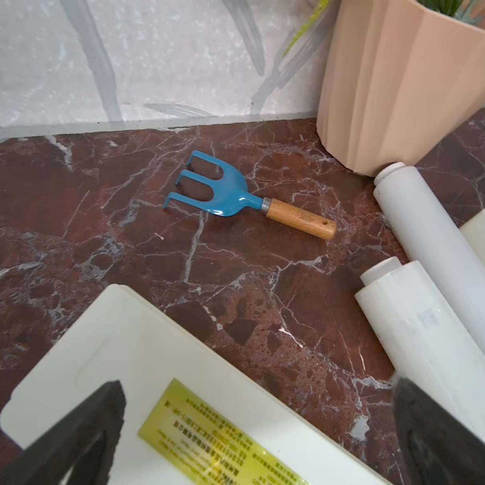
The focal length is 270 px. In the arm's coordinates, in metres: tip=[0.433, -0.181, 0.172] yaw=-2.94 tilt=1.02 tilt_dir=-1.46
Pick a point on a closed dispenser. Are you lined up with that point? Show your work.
Closed dispenser: pixel (129, 357)
Spot straight below the gripper: (236, 403)
Gap right in the picture ≈ -0.064 m
Gap up in the picture ≈ 0.022 m
Picture right, in the arm's axes = (cos(yaw), sin(yaw)) = (cos(-2.94), sin(-2.94)) = (-0.980, -0.200)
Picture up, in the arm's axes = (-sin(yaw), cos(yaw)) = (0.200, -0.980)
Move = gap right × picture right + gap up × picture up = -0.064 × (-0.980, -0.200) + 0.022 × (0.200, -0.980) = (0.067, -0.009) m
Goal = tip + move = (0.433, -0.181) + (0.067, -0.009) = (0.500, -0.190) m
Length of the move = √(0.067² + (-0.009)²) = 0.068 m
Lined up (within 0.02 m)? 0.068 ≥ 0.02, so no
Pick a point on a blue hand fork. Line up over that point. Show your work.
Blue hand fork: pixel (226, 193)
Spot straight below the gripper: (236, 403)
Gap right in the picture ≈ -0.013 m
Gap up in the picture ≈ 0.197 m
Picture right, in the arm's axes = (cos(yaw), sin(yaw)) = (cos(-2.94), sin(-2.94)) = (-0.980, -0.200)
Picture up, in the arm's axes = (-sin(yaw), cos(yaw)) = (0.200, -0.980)
Move = gap right × picture right + gap up × picture up = -0.013 × (-0.980, -0.200) + 0.197 × (0.200, -0.980) = (0.052, -0.190) m
Goal = tip + move = (0.433, -0.181) + (0.052, -0.190) = (0.485, -0.371) m
Length of the move = √(0.052² + (-0.190)²) = 0.197 m
Lined up before moving (within 0.02 m)? 0.197 ≥ 0.02, so no
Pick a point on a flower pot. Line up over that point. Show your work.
Flower pot: pixel (415, 84)
Spot straight below the gripper: (236, 403)
Gap right in the picture ≈ 0.152 m
Gap up in the picture ≈ 0.240 m
Picture right, in the arm's axes = (cos(yaw), sin(yaw)) = (cos(-2.94), sin(-2.94)) = (-0.980, -0.200)
Picture up, in the arm's axes = (-sin(yaw), cos(yaw)) = (0.200, -0.980)
Move = gap right × picture right + gap up × picture up = 0.152 × (-0.980, -0.200) + 0.240 × (0.200, -0.980) = (-0.101, -0.266) m
Goal = tip + move = (0.433, -0.181) + (-0.101, -0.266) = (0.332, -0.447) m
Length of the move = √((-0.101)² + (-0.266)²) = 0.285 m
Lined up before moving (within 0.02 m)? 0.285 ≥ 0.02, so no
